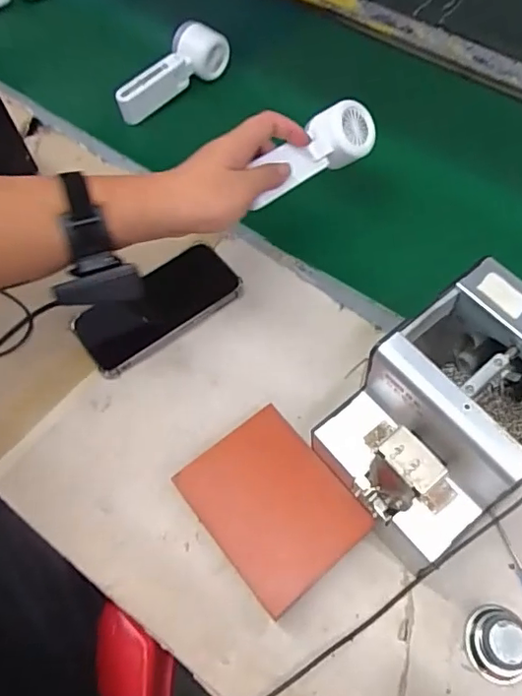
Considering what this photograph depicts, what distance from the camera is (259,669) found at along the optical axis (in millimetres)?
415

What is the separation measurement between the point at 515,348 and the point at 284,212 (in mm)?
333

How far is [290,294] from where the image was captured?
0.567 metres

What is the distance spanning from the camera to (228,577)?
0.451 meters

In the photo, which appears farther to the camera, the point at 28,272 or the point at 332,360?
the point at 332,360

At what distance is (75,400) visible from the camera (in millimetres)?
536

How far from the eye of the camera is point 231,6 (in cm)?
88.4

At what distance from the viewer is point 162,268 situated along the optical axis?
0.589 meters

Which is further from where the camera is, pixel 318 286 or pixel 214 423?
pixel 318 286

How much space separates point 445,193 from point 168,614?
499 mm

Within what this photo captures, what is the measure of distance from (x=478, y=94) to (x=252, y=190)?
45.9cm

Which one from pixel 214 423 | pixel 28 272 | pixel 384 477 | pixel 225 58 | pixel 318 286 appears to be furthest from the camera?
pixel 225 58

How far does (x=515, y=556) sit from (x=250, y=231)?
41.6cm

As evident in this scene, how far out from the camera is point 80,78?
86.0 centimetres

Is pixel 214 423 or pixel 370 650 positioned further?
pixel 214 423

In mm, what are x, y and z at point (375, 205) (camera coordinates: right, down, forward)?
(133, -165, 631)

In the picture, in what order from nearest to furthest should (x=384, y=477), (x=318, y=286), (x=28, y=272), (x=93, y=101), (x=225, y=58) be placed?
(x=384, y=477), (x=28, y=272), (x=318, y=286), (x=225, y=58), (x=93, y=101)

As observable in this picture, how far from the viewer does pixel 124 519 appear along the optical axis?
1.565 feet

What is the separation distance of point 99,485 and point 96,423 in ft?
0.199

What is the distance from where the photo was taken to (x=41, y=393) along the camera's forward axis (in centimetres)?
54.8

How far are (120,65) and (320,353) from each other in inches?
23.63

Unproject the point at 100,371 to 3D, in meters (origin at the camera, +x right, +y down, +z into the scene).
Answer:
(-0.152, 0.022, 0.544)

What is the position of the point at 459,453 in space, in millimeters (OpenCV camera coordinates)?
(140, 74, 390)
